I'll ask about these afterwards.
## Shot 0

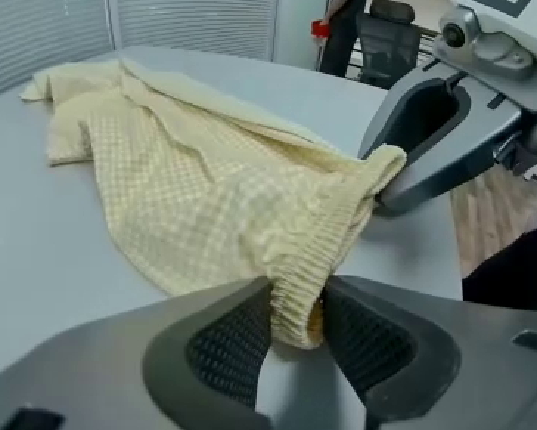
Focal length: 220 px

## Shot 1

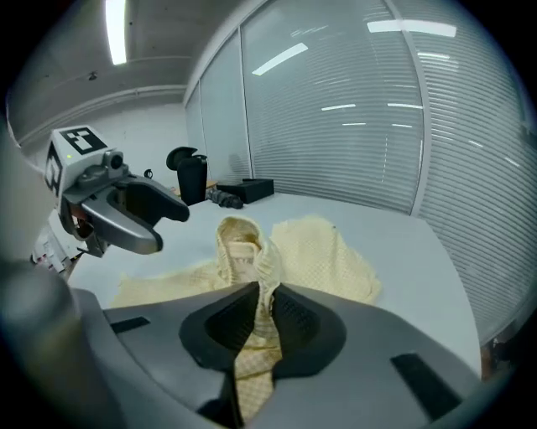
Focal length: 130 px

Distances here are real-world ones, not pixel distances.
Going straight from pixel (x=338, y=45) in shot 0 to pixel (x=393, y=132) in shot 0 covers 180.1 cm.
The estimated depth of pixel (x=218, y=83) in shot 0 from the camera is 33.7 cm.
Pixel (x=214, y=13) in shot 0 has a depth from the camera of 82.8 cm.
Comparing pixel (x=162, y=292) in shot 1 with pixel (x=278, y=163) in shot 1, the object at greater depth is pixel (x=278, y=163) in shot 1.
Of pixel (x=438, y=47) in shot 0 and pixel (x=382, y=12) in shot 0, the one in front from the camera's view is pixel (x=438, y=47) in shot 0.
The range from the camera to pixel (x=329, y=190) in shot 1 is 60.4 cm.
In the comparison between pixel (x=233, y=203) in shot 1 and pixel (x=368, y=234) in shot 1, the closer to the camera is pixel (x=368, y=234) in shot 1.
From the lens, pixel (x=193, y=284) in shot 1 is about 16.8 cm away.
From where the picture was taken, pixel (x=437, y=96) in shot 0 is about 11.6 cm away.
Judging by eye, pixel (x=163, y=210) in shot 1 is 14.1 cm from the camera.
